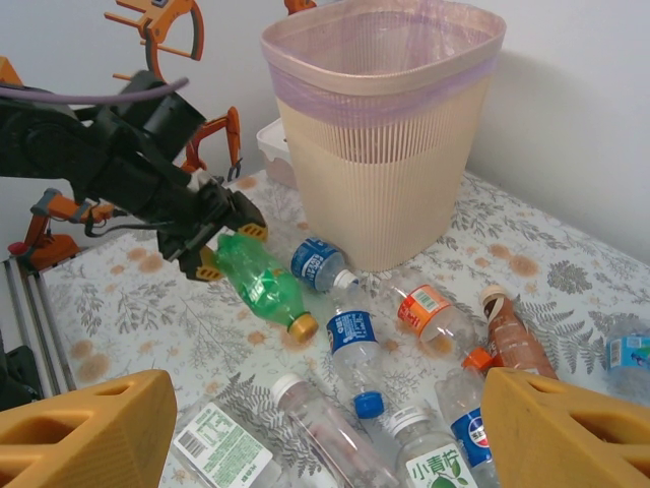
If this photo were rotated 90 degrees counterclockwise, would the bottle located at 265,285 be below or above the orange label located at 425,302? Answer: below
Suppose the orange label located at 425,302 gets carried past the bottle located at 265,285 to its far side. Would it go left or right across the image? Answer: left
